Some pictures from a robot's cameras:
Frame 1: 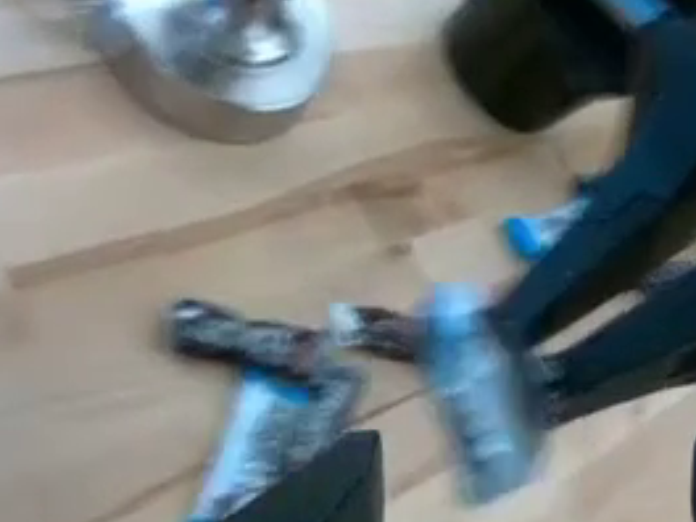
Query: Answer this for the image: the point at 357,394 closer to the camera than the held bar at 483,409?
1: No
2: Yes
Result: 1: No
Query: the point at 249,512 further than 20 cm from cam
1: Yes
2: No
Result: 2: No
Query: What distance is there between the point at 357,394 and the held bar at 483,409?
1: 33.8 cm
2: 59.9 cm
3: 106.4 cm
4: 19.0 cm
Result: 1: 33.8 cm
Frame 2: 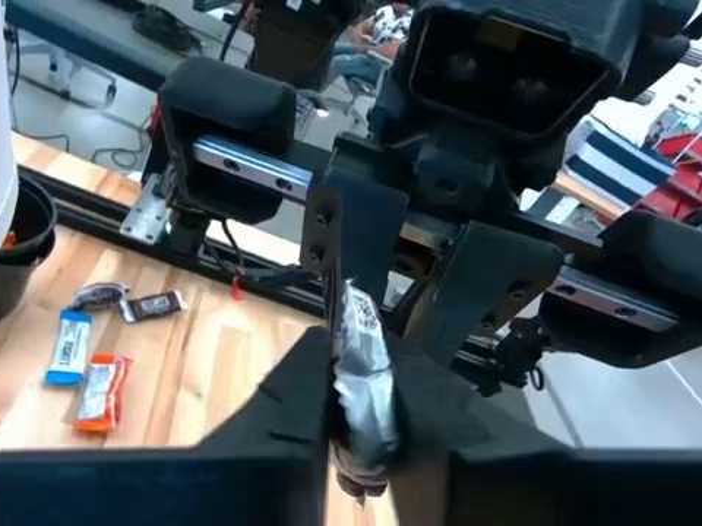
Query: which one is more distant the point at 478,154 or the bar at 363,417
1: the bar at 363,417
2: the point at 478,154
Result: 2: the point at 478,154
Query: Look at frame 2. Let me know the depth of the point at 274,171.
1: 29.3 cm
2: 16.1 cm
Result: 2: 16.1 cm
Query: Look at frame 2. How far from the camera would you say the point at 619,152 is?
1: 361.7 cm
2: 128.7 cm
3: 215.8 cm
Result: 3: 215.8 cm
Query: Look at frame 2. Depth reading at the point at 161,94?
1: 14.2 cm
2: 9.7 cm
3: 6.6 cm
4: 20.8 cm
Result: 1: 14.2 cm
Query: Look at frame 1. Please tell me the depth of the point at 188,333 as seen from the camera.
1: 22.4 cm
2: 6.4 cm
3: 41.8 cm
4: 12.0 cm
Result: 3: 41.8 cm
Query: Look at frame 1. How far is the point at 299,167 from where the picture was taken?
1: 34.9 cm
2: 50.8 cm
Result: 2: 50.8 cm
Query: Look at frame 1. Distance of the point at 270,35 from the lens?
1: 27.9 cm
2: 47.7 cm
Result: 2: 47.7 cm
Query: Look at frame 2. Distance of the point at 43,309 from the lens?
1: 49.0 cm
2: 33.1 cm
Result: 1: 49.0 cm
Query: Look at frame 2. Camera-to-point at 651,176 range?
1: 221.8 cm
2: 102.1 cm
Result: 1: 221.8 cm
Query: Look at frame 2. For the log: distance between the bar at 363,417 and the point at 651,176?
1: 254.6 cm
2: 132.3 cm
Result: 1: 254.6 cm
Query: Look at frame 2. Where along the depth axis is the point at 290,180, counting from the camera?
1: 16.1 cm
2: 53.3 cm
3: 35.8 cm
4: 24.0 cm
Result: 1: 16.1 cm
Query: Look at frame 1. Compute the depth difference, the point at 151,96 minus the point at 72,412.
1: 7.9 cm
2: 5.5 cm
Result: 1: 7.9 cm
